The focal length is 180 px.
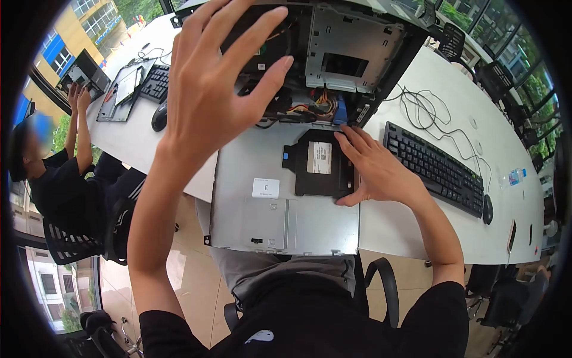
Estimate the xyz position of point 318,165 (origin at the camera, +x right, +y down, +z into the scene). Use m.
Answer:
(0.054, -0.023, 0.342)

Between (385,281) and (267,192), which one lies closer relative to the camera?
(267,192)

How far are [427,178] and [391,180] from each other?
20.0 centimetres

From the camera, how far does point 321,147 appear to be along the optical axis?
34.8 cm

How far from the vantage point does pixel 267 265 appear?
542mm

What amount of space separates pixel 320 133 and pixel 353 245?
0.231 metres

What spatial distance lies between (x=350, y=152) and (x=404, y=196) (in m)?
0.117

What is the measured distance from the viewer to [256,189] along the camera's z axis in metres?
0.346

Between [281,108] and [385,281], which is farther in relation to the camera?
[385,281]

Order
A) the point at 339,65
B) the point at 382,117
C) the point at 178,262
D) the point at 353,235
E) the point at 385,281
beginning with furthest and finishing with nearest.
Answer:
the point at 178,262, the point at 385,281, the point at 382,117, the point at 353,235, the point at 339,65

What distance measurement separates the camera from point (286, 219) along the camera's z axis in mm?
323

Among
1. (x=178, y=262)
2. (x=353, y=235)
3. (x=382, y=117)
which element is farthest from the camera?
(x=178, y=262)

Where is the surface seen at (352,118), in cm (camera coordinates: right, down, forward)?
(13.3, -12.5, 35.6)

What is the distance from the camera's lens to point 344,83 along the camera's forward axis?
10.63 inches

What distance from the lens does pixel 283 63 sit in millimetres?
140

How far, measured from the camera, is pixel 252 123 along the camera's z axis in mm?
157

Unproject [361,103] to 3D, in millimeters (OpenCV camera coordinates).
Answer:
(134, -139, 301)

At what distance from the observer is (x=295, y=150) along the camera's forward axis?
0.352 meters

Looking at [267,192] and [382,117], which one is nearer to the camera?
[267,192]

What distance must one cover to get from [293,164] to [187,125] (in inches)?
9.38

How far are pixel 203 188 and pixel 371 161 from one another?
1.012 ft

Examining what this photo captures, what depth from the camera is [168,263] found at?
0.993 metres

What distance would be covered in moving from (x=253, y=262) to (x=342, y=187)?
1.245 ft
